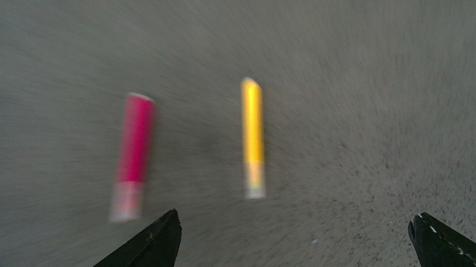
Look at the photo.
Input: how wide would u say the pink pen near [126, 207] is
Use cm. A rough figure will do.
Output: Probably around 3 cm.
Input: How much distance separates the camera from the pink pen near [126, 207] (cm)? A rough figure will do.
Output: Close to 25 cm.
